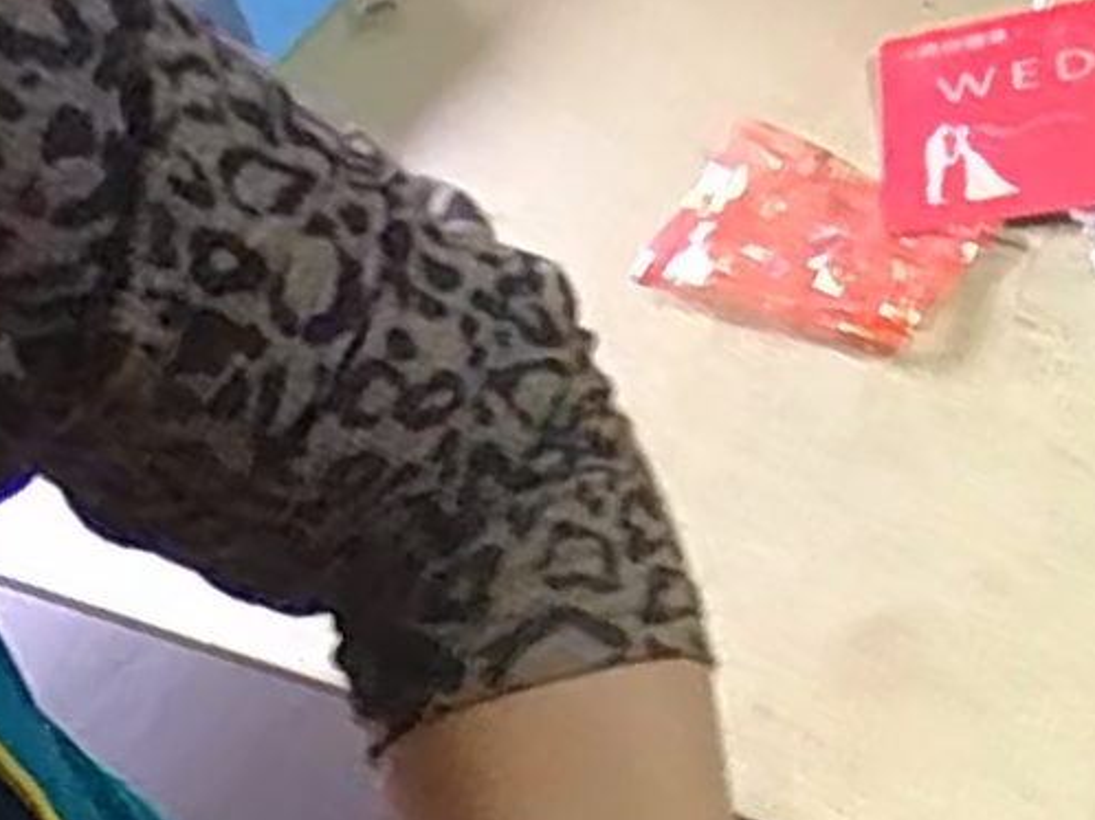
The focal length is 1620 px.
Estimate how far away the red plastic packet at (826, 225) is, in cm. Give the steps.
Edge pixels: (689, 193), (929, 326)
Real span ~ 16.6 cm
Span in the image = sqrt((929 - 689)**2 + (326 - 193)**2) = 274 px
Depth = focal length * real span / span in the image = 1620 * 16.6 / 274 = 98.1 cm
